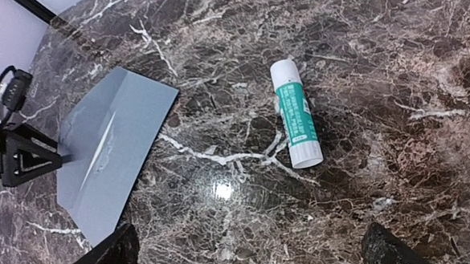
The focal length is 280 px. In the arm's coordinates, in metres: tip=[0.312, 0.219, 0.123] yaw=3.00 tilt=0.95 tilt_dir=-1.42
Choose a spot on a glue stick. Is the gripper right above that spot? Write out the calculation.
Glue stick: pixel (306, 154)
Where the gripper would land: (308, 231)
Offset right in the image: about 0.005 m
Offset up in the image: about 0.056 m
Image right, in the arm's axes = (cos(yaw), sin(yaw)) = (cos(3.00), sin(3.00)) = (-0.990, 0.141)
Image up, in the arm's axes = (-sin(yaw), cos(yaw)) = (-0.141, -0.990)
Move = offset right * image right + offset up * image up = 0.005 * (-0.990, 0.141) + 0.056 * (-0.141, -0.990) = (-0.013, -0.055) m
Target = tip + move = (0.312, 0.219) + (-0.013, -0.055) = (0.299, 0.164) m
Distance to move = sqrt((-0.013)^2 + (-0.055)^2) = 0.057 m
Lined up (within 0.02 m)? 0.057 >= 0.02, so no
